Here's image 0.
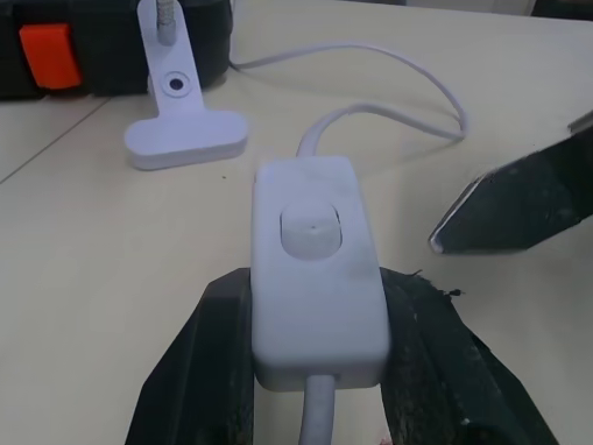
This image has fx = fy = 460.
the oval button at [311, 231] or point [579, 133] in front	oval button at [311, 231]
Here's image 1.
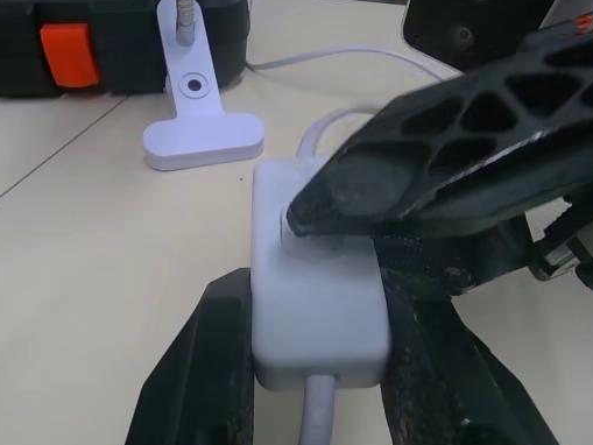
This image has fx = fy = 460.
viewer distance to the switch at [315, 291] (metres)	0.079
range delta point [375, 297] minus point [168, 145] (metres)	-0.194
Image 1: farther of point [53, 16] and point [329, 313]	point [53, 16]
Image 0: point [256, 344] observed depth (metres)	0.075
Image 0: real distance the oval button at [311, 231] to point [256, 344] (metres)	0.024
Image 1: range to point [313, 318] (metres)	0.076
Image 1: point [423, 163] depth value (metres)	0.074
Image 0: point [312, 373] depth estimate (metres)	0.075
